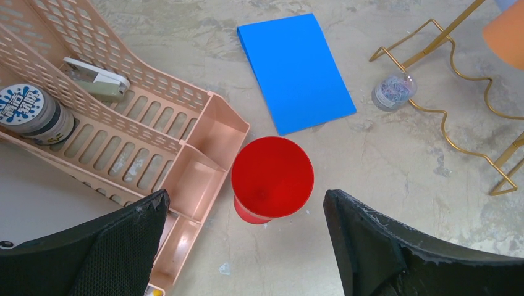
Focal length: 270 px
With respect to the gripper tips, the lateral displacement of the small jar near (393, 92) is 24 centimeters to the right.
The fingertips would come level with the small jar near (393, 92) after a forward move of 31 centimeters.
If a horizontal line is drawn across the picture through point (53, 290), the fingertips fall above it.
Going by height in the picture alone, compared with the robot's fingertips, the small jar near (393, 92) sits higher.
